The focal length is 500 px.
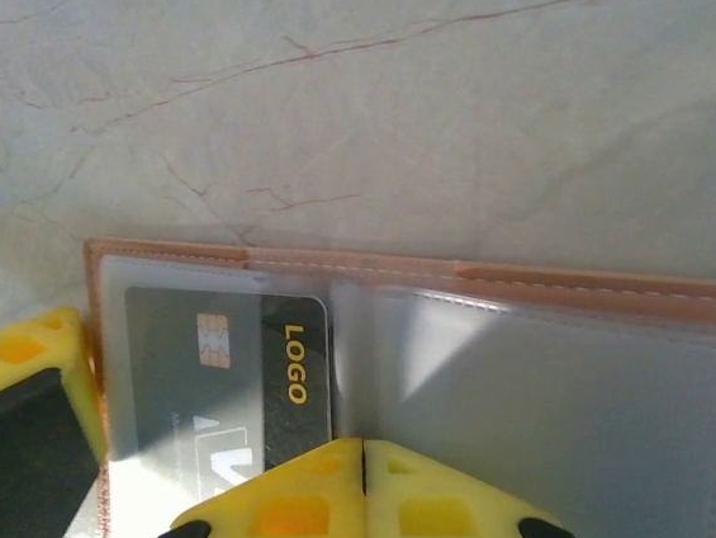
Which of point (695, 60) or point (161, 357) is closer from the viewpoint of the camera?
point (695, 60)

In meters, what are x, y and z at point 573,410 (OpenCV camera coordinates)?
(0.035, 0.023, 0.080)

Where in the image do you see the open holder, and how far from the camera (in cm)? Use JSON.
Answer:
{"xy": [464, 284], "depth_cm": 8.7}

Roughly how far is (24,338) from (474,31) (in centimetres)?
11.7

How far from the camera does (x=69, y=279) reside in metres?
0.141

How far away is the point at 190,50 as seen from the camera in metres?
0.111

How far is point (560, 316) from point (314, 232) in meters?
0.048

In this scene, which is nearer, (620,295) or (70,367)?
(620,295)

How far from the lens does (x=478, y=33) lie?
0.081 meters

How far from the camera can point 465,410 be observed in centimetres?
8.9

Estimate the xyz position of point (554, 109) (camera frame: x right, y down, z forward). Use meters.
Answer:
(0.030, -0.025, 0.077)

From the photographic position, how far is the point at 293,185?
101 mm

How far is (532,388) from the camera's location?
0.272 ft

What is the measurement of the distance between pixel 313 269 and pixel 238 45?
5.0 centimetres

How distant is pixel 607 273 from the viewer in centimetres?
7.6

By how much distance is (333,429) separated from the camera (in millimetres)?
101

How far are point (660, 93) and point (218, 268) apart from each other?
8.8 cm
